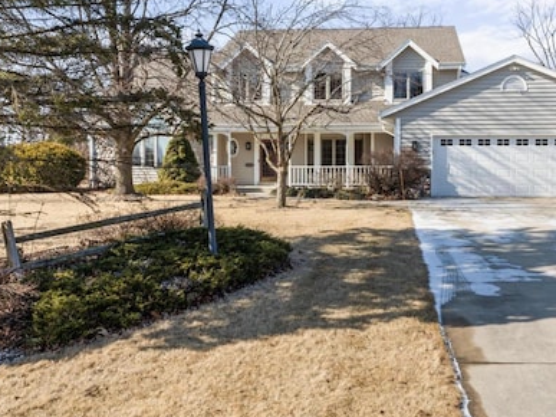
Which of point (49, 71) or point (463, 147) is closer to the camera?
point (49, 71)

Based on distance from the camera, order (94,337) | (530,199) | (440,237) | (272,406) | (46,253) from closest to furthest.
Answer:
(272,406) < (94,337) < (46,253) < (440,237) < (530,199)

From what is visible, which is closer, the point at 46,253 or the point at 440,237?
the point at 46,253

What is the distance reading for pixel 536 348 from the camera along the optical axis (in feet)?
13.4

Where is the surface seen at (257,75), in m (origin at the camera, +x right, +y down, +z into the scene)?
(-0.58, -4.09, 15.61)

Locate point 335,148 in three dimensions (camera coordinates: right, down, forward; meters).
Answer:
(2.53, -2.60, 21.79)

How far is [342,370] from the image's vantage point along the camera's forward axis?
3864 mm

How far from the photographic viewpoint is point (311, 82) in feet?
45.1

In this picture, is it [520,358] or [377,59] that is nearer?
[520,358]

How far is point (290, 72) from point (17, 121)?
10.0 metres

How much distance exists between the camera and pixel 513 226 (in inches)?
412

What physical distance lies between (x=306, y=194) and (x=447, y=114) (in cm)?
563

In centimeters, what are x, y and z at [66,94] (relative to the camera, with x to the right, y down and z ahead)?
(-224, -124, 577)

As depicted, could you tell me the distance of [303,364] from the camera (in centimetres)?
401

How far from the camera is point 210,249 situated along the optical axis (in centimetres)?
695

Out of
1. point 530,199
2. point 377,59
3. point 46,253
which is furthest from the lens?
point 377,59

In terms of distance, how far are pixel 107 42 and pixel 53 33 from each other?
1.14m

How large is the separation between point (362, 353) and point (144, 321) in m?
2.22

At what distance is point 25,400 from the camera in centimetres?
377

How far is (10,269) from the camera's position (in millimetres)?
5619

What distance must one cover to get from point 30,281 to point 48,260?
1.85 feet

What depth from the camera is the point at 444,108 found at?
55.1 ft

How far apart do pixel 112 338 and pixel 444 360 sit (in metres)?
2.91
